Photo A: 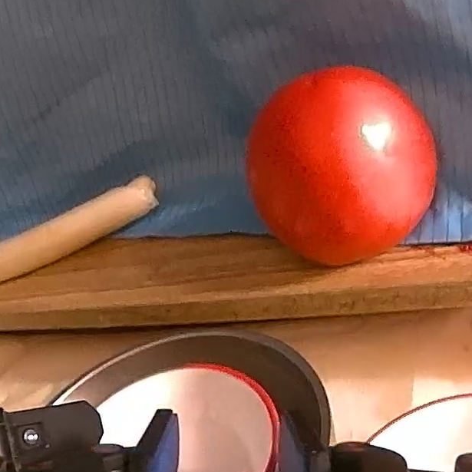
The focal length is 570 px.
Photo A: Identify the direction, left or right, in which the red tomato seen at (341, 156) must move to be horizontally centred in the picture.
left

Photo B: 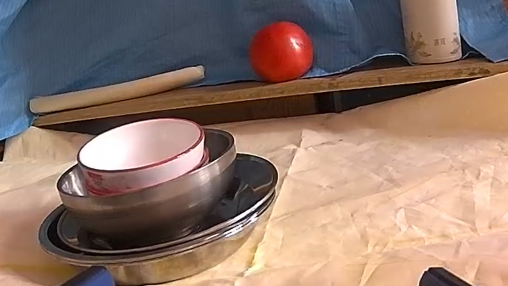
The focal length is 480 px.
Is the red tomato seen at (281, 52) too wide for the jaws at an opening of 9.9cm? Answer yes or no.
No.

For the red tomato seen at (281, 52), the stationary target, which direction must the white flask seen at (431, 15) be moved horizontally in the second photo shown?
left

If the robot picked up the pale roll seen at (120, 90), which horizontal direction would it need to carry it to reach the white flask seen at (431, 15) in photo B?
right

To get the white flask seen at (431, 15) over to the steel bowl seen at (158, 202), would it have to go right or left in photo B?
left

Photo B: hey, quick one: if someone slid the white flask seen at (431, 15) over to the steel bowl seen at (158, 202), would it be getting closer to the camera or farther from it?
closer

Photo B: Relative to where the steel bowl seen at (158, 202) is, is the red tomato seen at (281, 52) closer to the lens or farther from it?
farther

